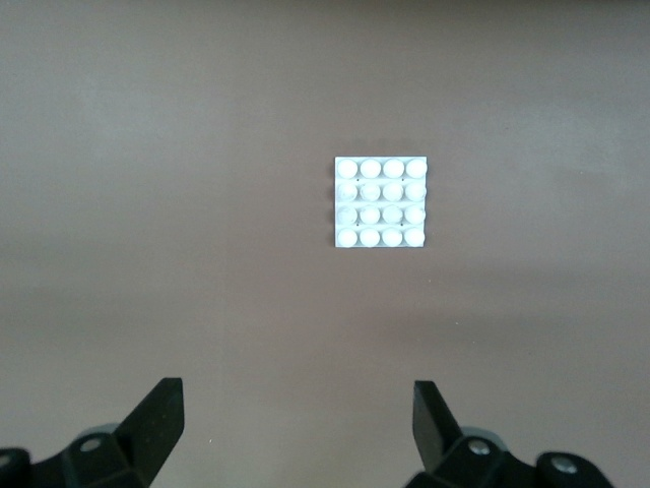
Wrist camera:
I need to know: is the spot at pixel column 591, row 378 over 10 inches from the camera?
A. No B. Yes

B

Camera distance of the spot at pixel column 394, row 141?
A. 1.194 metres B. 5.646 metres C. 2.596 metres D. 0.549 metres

D

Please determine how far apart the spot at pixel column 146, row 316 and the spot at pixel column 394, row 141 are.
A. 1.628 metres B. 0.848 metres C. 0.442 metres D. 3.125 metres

C

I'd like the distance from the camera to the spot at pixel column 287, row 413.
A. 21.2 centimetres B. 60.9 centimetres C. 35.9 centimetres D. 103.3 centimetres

B

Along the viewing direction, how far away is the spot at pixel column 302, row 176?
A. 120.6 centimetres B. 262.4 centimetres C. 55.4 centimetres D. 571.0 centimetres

C

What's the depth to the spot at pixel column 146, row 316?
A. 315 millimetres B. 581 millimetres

B

